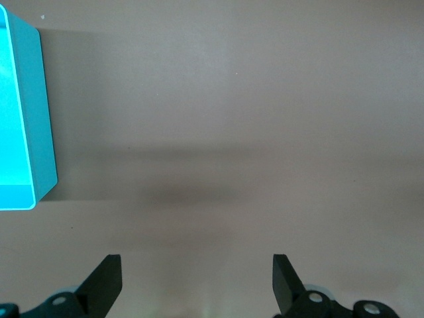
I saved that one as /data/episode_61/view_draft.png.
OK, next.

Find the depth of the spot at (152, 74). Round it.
50 centimetres.
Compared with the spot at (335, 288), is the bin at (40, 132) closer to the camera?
Yes.
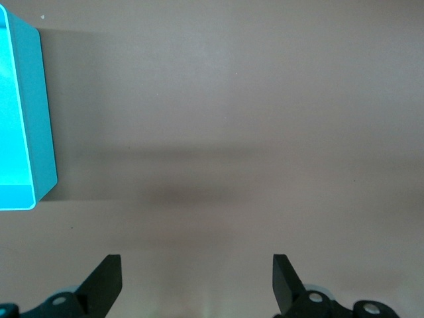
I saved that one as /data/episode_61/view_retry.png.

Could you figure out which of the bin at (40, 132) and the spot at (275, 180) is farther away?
The spot at (275, 180).
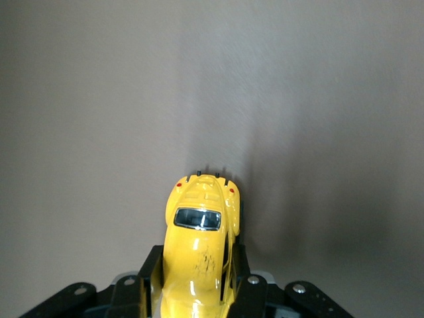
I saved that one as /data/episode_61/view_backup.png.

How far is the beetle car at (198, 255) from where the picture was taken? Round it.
14 centimetres.
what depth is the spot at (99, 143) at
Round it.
18 centimetres.
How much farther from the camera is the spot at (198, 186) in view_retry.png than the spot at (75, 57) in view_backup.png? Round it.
40 centimetres.
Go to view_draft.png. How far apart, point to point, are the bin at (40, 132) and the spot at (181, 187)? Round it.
29 centimetres.
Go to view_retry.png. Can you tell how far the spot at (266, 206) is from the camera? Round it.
60 centimetres.
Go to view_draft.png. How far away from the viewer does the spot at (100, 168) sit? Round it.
54 centimetres.
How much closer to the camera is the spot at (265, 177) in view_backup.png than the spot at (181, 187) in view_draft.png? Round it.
41 centimetres.
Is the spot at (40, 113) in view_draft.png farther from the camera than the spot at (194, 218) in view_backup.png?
Yes.
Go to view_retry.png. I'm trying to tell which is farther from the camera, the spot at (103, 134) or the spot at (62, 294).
The spot at (103, 134).
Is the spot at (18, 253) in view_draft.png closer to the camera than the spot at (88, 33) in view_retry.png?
No.
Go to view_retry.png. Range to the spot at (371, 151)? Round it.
59 centimetres.
